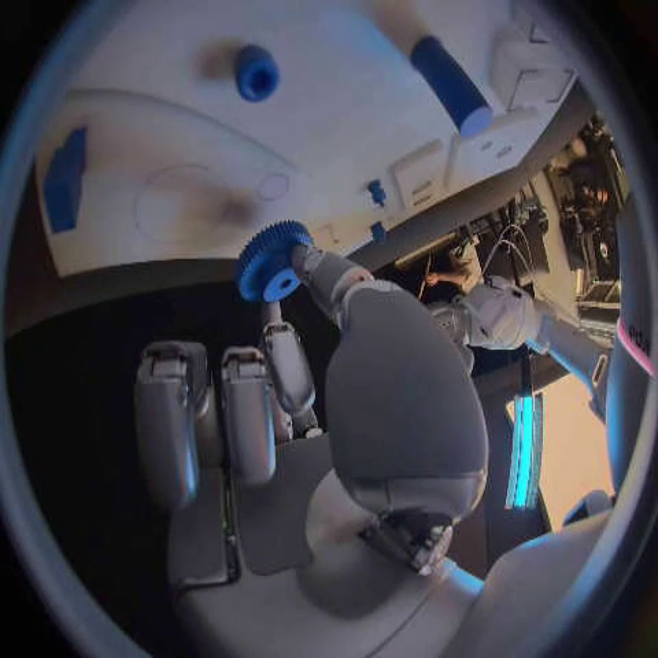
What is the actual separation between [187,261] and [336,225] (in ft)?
0.565

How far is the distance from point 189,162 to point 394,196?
0.213 m

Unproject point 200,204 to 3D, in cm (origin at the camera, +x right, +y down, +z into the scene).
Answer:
(-8.0, -6.5, 9.6)

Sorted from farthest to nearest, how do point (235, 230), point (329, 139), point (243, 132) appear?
1. point (235, 230)
2. point (329, 139)
3. point (243, 132)

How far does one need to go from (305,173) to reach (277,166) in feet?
0.079

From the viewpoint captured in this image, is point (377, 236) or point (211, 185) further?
point (377, 236)

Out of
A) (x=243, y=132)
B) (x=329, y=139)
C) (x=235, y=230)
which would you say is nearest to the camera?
(x=243, y=132)

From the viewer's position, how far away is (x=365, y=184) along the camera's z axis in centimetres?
15.7

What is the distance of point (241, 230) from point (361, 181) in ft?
0.376

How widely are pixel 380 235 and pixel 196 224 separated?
24.2 cm

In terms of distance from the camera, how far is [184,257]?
133 mm

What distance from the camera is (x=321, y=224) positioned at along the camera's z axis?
0.659 ft

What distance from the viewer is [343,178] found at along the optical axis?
138mm

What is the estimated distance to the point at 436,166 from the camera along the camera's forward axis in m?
0.140

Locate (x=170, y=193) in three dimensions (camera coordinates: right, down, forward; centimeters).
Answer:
(-8.7, -6.2, 7.4)

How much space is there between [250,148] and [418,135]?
0.127 metres

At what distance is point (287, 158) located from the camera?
0.315 ft

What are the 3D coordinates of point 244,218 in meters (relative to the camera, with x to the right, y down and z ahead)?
(-0.064, -0.072, 0.133)

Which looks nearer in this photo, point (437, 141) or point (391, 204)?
point (437, 141)

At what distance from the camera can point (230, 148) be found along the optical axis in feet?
0.236

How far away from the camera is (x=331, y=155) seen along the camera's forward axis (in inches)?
4.23

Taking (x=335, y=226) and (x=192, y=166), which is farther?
(x=335, y=226)

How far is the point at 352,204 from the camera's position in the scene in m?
0.187
